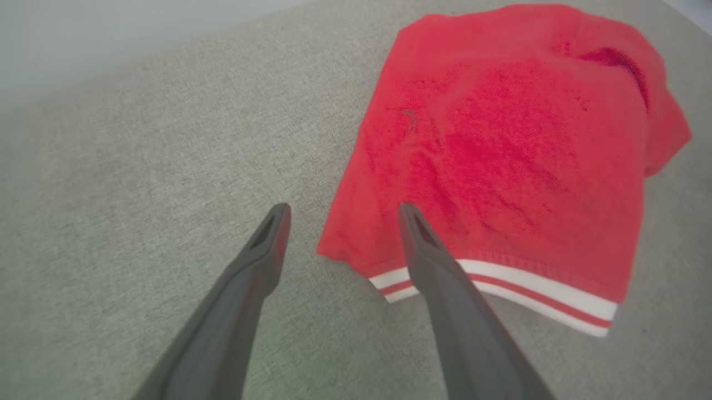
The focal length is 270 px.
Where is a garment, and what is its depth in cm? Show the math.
Location: (523, 125)
Edges: (366, 111), (642, 211)
Size in the image = sqrt((642 - 366)**2 + (211 - 111)**2) = 294 px
Real size ~ 15.3 cm
Depth = focal length * real size / size in the image = 270 * 15.3 / 294 = 14.1 cm
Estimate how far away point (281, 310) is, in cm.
13.5
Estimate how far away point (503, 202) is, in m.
0.131
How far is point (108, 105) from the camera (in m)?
0.191
